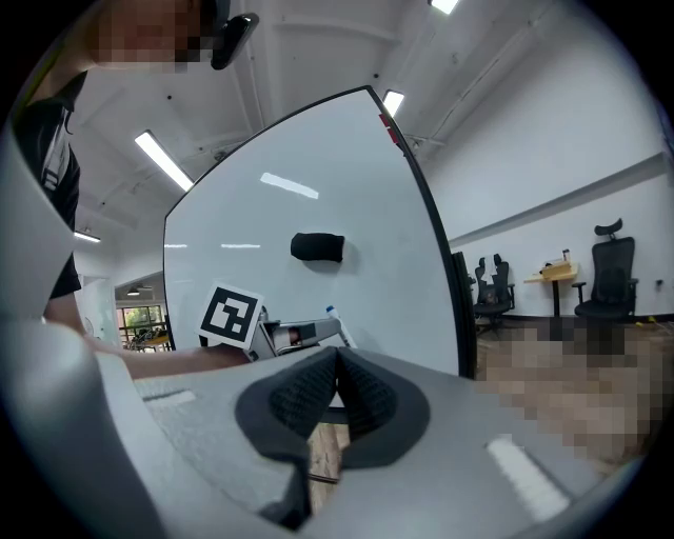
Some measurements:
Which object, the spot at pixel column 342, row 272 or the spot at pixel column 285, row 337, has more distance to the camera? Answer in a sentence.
Comparing the spot at pixel column 285, row 337 and the spot at pixel column 342, row 272, the more distant object is the spot at pixel column 342, row 272.

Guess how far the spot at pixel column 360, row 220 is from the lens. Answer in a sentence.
The spot at pixel column 360, row 220 lies at roughly 0.332 metres from the camera.

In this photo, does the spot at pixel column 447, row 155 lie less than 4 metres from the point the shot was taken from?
yes

